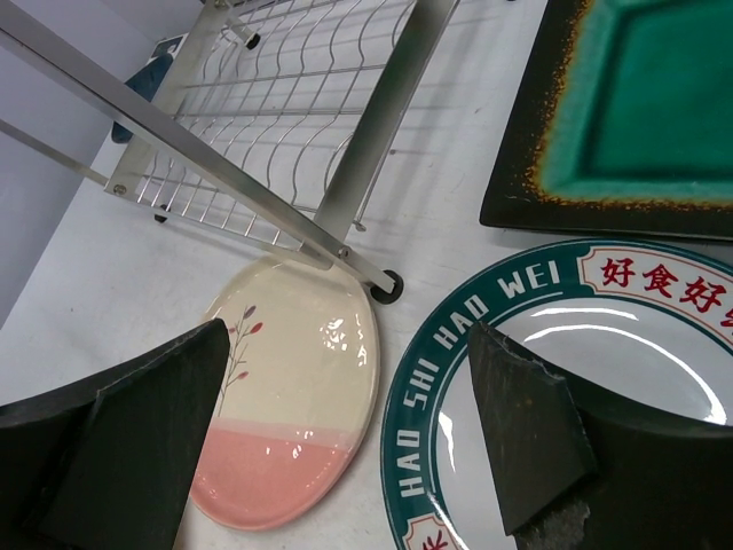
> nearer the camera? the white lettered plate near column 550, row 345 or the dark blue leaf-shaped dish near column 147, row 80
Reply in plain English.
The white lettered plate, it seems.
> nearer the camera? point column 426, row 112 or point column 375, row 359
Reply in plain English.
Point column 375, row 359, it seems.
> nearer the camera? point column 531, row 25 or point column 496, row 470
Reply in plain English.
Point column 496, row 470, it seems.
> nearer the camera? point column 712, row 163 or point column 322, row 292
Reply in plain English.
Point column 712, row 163, it seems.
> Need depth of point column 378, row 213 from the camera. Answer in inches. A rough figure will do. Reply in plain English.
Estimated at 14 in.
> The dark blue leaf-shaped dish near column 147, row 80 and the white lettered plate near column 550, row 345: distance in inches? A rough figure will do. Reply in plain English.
~31 in
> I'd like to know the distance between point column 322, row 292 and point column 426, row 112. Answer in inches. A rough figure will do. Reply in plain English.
Looks like 7 in.
